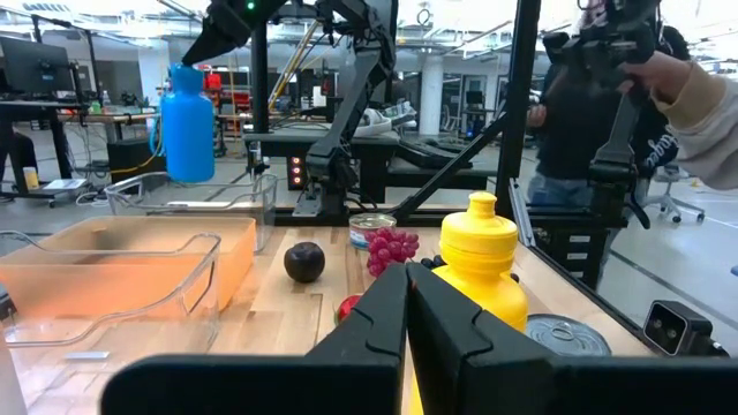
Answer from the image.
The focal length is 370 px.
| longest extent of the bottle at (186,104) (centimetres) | 18.0 |
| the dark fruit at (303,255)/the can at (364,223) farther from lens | can |
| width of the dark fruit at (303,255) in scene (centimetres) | 5.6 |
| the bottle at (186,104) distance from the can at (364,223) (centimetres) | 34.7 |
